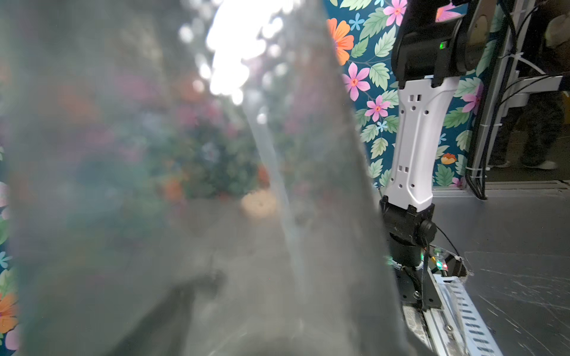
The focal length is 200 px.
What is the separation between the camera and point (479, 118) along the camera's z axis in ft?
1.759

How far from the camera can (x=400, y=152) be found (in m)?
0.318

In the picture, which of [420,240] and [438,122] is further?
[420,240]

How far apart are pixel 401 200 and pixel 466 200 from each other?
1.496 ft

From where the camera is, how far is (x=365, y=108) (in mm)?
624

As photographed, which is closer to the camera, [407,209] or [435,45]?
[435,45]

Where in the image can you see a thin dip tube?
[277, 185]

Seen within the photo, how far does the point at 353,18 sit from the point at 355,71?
12.4 centimetres

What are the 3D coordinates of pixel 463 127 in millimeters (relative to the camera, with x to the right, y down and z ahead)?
(543, -141, 570)

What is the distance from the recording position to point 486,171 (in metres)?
0.621

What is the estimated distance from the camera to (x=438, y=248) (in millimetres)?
453

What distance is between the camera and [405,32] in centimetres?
27.5

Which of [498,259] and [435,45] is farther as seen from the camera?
[498,259]

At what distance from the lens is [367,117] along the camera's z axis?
0.633 m

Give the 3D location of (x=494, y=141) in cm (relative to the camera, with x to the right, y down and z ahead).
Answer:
(65.6, -10.8, 59.2)

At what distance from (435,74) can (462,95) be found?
1.379ft

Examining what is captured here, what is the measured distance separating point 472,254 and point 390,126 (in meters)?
0.372

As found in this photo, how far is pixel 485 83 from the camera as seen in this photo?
1.677 ft
